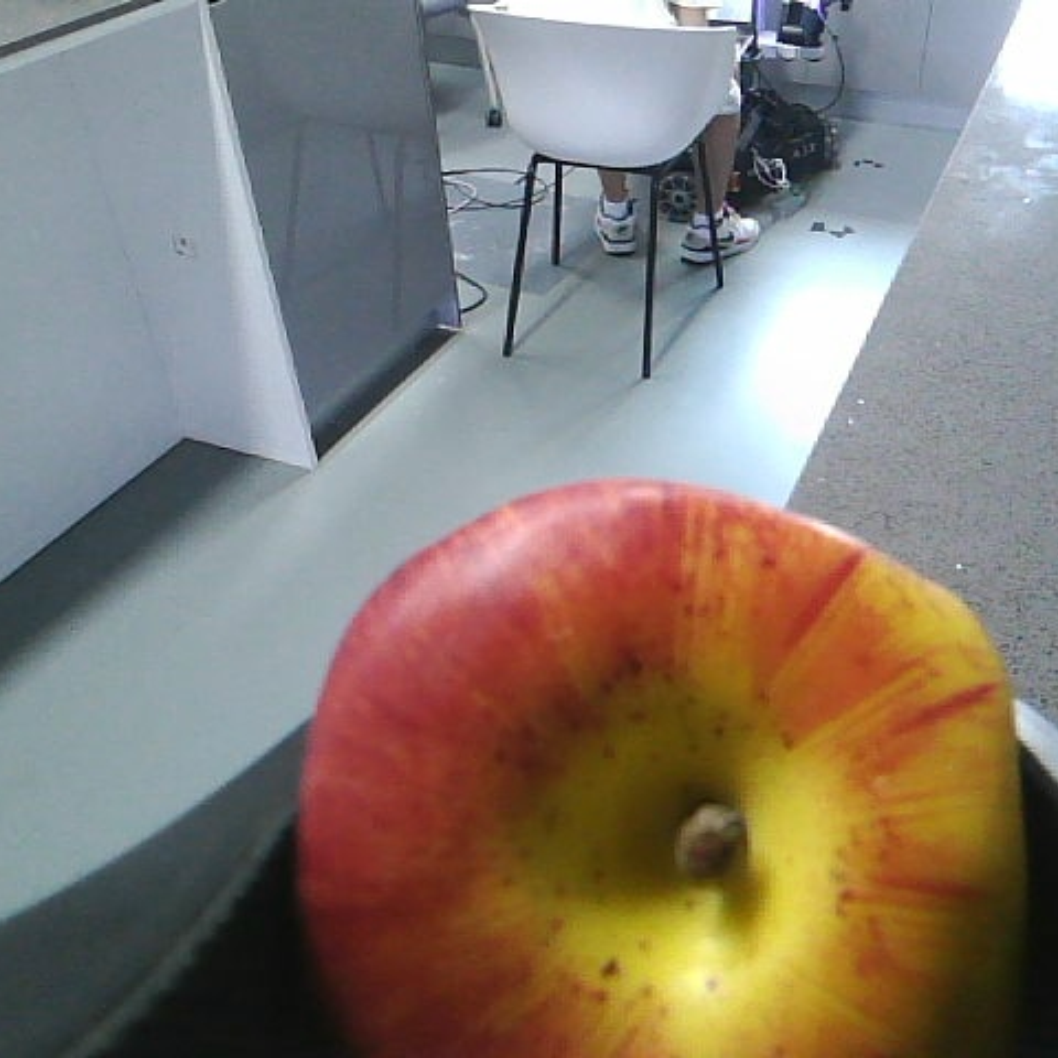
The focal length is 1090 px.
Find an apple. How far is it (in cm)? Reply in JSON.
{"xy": [660, 781], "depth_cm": 9.0}
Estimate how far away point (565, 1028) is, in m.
0.081
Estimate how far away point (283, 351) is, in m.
2.119
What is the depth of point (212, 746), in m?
1.708
